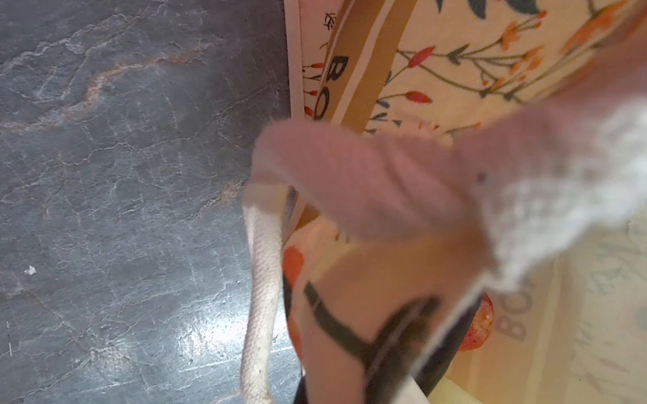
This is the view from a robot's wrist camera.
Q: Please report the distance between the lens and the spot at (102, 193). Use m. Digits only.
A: 0.254
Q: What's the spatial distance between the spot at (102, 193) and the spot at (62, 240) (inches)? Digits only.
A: 1.6
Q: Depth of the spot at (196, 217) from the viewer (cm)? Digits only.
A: 27.9
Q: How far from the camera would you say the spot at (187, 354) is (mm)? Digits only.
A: 297
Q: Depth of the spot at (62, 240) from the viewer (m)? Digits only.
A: 0.251
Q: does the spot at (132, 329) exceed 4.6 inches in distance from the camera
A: yep
